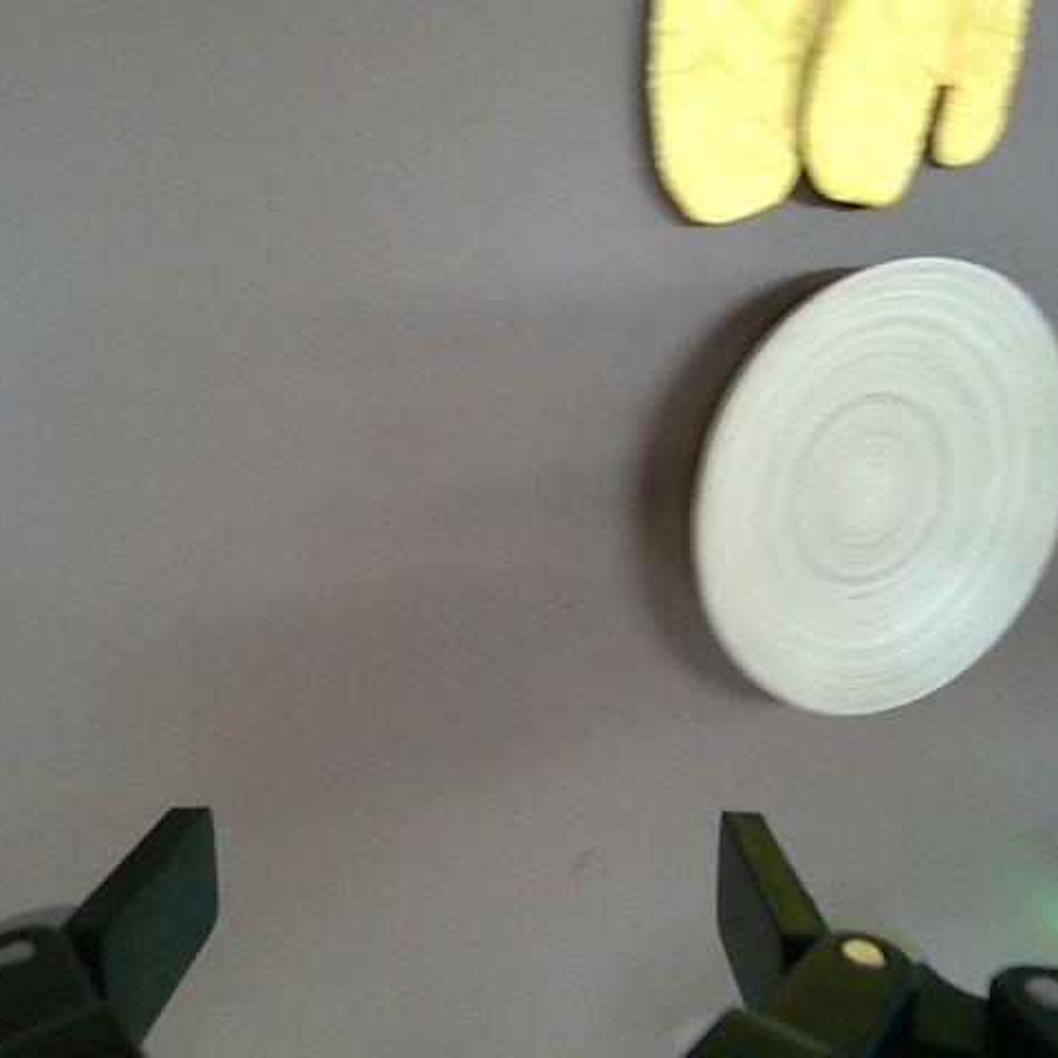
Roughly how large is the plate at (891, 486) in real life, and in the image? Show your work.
Physical span ≈ 29.7 cm
Edges: (776, 698), (989, 272)
Span in the image = √((989 − 776)² + (698 − 272)²) = 476 px
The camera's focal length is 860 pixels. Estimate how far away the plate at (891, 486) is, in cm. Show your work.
Depth = focal length × physical span ÷ span in the image = 860 × 29.7 ÷ 476 = 53.7 cm
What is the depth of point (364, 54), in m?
0.416
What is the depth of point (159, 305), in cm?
41.2
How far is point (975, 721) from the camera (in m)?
0.687
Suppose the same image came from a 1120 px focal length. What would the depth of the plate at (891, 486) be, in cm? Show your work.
Depth = focal length × physical span ÷ span in the image = 1120 × 29.7 ÷ 476 = 69.9 cm
